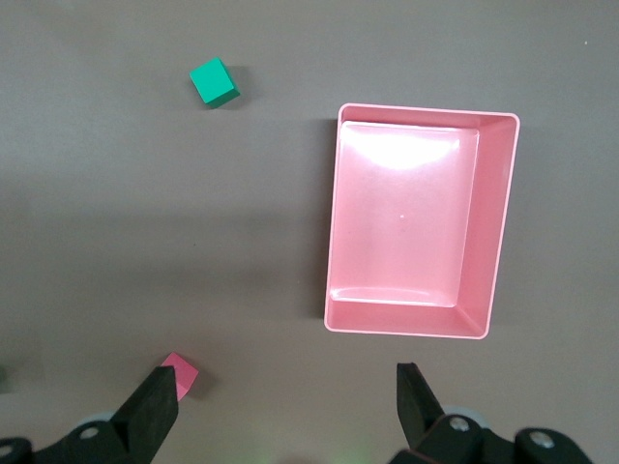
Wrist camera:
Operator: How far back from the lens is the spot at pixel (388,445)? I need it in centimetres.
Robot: ~69.5 cm
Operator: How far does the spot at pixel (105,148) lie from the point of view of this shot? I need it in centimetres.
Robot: ~60.2 cm
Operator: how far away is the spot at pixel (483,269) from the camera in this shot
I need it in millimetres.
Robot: ~556 mm
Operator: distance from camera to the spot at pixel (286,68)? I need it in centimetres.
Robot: ~57.3 cm
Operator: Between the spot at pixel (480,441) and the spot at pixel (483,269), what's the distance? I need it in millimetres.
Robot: ~505 mm
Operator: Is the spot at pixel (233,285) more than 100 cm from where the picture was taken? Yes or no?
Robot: no
